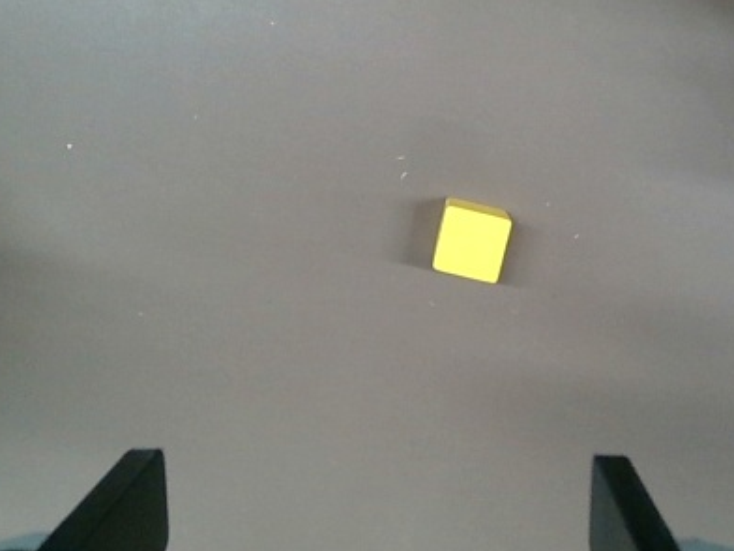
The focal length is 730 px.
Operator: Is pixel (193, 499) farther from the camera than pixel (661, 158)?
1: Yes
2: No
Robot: 1
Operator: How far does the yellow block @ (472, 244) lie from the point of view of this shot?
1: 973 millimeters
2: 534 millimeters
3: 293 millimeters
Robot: 2
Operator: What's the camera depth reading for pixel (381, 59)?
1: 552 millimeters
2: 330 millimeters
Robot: 1
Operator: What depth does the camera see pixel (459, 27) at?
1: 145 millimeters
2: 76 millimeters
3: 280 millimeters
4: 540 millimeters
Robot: 4
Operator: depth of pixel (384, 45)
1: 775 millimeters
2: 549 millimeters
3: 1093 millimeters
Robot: 2
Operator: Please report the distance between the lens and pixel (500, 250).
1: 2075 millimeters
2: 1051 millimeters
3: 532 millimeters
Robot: 3
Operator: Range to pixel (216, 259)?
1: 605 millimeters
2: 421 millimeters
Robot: 1
